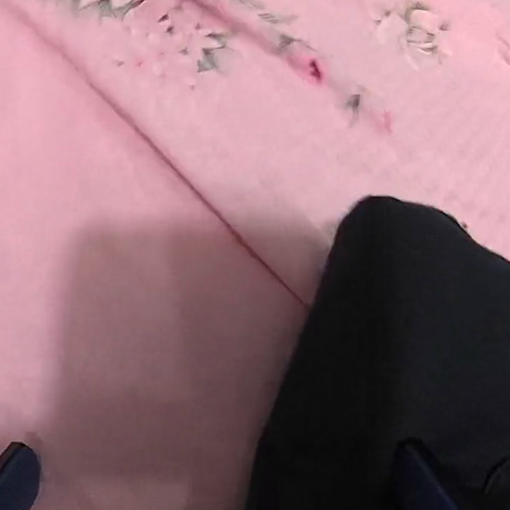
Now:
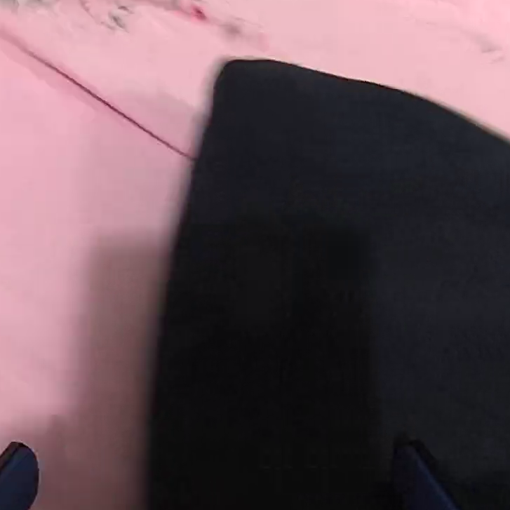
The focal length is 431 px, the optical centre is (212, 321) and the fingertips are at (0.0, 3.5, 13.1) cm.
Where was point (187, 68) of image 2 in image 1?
[294, 141]
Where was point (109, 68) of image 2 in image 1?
[193, 119]
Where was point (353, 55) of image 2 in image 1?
[481, 160]
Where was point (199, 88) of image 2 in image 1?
[312, 181]
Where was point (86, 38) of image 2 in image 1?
[165, 71]
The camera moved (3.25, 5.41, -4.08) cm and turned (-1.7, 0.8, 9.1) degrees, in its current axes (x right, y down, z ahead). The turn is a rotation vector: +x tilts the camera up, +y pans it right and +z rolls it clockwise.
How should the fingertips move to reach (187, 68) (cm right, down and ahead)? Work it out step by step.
Same point in image 1: (294, 141)
Lens distortion: too large to triangulate
Estimated depth ~ 20.0 cm
Right of the camera ~ -1.3 cm
Down from the camera ~ -13.4 cm
Offset = (right, down, depth) - fingertips = (-1.3, -13.4, 20.0) - (0.0, 3.5, 13.1) = (-1.3, -16.9, 6.9) cm
Is that point where the fingertips would close? no
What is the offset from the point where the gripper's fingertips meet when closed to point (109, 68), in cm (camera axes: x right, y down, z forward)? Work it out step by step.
Same point in image 1: (193, 119)
Lens distortion: too large to triangulate
Estimated depth ~ 19.5 cm
Right of the camera ~ -5.4 cm
Down from the camera ~ -13.4 cm
Offset = (right, down, depth) - fingertips = (-5.4, -13.4, 19.5) - (0.0, 3.5, 13.1) = (-5.4, -16.9, 6.4) cm
Is that point where the fingertips would close? no
